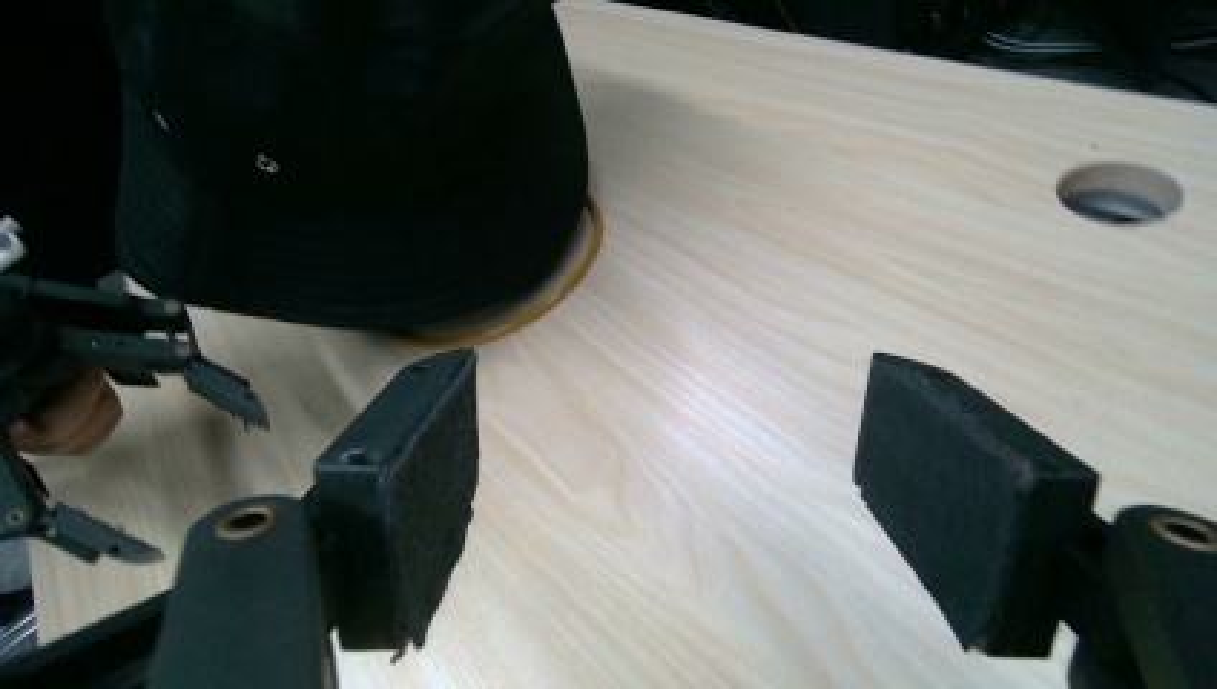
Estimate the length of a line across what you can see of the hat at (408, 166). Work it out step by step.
True size: about 22.9 cm
Edge pixels: (121, 166), (586, 166)
Size in pixels = 586 - 121 = 465 px
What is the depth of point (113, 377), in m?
0.299
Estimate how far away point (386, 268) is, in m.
0.307
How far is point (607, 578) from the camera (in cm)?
24.9
